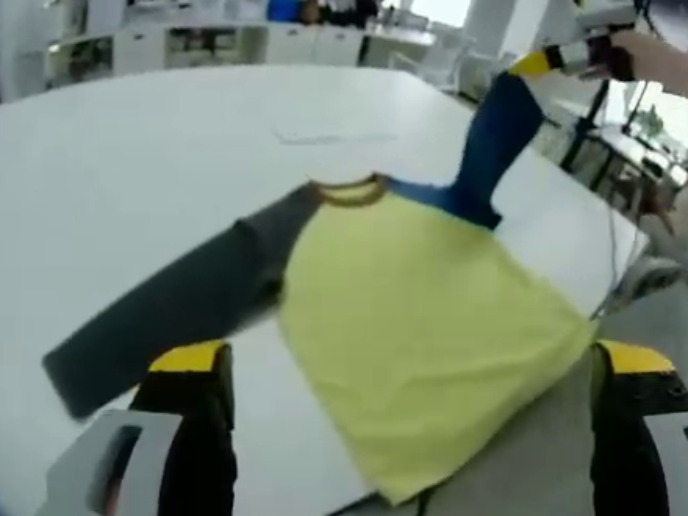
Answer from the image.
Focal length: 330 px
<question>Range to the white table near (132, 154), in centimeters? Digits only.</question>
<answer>51</answer>
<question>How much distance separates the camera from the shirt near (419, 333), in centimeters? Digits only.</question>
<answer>35</answer>
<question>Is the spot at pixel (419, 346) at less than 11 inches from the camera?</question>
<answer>No.</answer>
